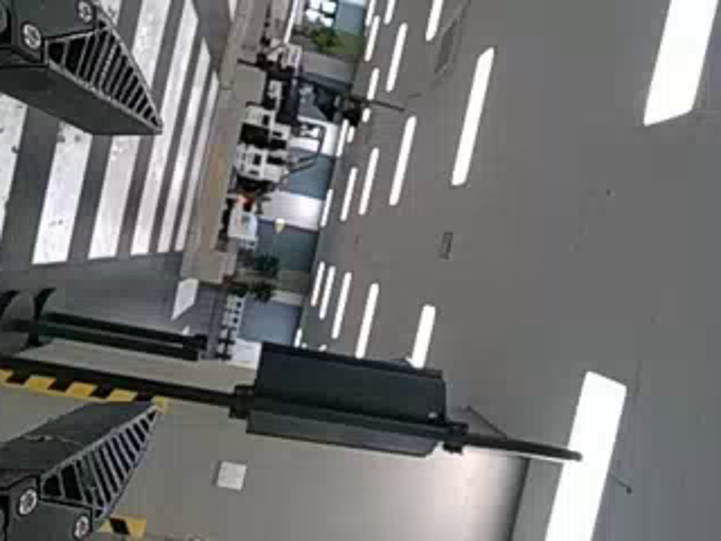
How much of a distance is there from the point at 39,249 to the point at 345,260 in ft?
23.137

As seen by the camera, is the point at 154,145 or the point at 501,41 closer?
the point at 154,145

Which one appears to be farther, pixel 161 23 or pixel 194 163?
pixel 194 163

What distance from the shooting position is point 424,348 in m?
4.529

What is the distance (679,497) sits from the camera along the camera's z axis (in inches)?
68.25

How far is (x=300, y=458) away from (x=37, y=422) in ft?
4.071

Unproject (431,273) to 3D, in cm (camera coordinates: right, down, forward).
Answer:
(68.2, 3.3, 480.6)

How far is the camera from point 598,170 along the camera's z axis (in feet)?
8.525

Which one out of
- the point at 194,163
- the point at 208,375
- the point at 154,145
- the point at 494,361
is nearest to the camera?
the point at 208,375

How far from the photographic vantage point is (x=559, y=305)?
267.4 cm

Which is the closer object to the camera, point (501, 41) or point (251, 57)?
point (501, 41)

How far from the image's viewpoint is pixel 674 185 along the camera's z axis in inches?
81.25

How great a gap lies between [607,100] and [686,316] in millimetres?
1354

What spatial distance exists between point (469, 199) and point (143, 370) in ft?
9.788

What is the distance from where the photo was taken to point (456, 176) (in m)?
4.682

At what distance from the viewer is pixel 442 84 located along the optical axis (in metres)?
5.902

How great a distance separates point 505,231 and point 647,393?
1717mm

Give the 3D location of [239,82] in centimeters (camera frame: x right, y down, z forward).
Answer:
(-163.0, -253.7, 646.4)

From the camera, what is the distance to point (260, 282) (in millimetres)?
11647

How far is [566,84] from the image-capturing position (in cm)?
313.3

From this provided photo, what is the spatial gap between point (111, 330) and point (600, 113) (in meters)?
2.775

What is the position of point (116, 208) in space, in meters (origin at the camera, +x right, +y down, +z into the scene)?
(-1.717, -0.435, 3.325)

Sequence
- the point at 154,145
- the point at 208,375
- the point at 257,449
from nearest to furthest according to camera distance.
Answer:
the point at 257,449 < the point at 208,375 < the point at 154,145
